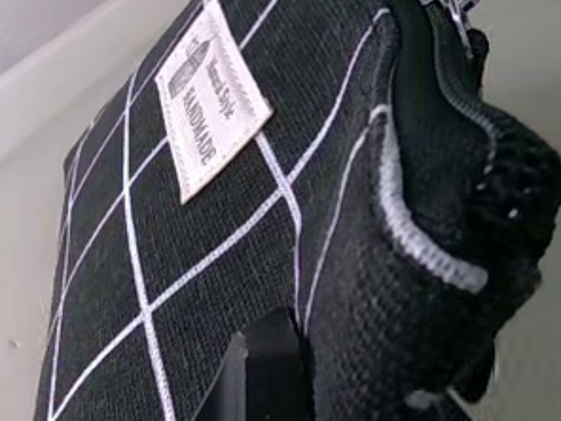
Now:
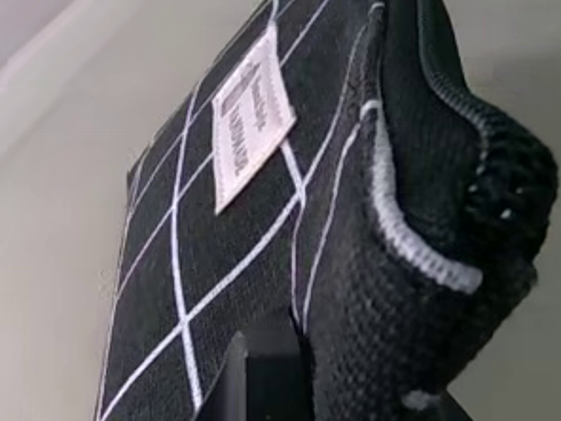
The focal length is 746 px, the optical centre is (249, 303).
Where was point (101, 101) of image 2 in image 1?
hidden
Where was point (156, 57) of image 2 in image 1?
hidden
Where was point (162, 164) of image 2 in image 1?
moved
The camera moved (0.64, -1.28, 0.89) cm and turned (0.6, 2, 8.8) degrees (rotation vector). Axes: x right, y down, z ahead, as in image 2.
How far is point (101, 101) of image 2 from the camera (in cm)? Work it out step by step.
Match in image 1: hidden, so can't triangulate
Estimated depth ≈ 30.5 cm
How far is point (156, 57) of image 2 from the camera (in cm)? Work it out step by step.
Match in image 1: hidden, so can't triangulate
Estimated depth ≈ 33.2 cm
